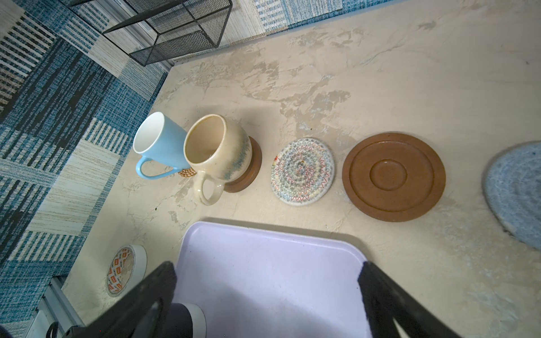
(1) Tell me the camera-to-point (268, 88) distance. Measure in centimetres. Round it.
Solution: 42
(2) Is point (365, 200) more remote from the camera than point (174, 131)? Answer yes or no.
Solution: no
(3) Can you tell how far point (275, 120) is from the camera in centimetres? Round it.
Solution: 38
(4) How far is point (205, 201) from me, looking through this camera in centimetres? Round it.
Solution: 29
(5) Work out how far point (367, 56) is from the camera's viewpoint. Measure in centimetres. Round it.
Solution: 33
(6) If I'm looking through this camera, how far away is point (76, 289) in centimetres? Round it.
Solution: 47
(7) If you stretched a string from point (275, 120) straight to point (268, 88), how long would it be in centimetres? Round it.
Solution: 9
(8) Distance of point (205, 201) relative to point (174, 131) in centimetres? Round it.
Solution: 16
